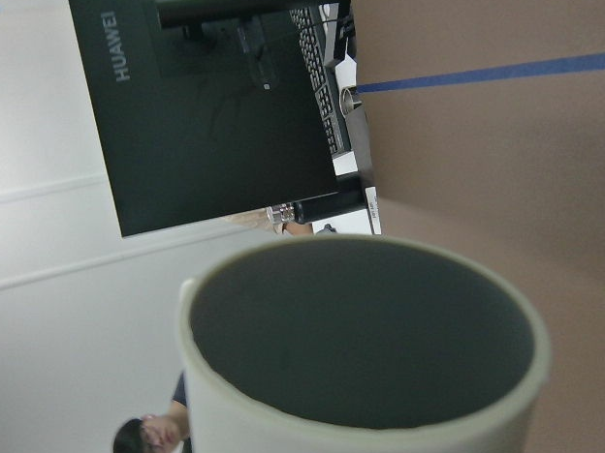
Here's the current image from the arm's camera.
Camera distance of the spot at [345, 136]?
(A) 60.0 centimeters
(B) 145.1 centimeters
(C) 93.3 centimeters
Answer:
C
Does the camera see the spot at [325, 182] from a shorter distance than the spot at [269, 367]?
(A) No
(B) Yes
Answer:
A
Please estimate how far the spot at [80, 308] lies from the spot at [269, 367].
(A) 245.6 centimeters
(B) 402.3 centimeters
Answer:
A
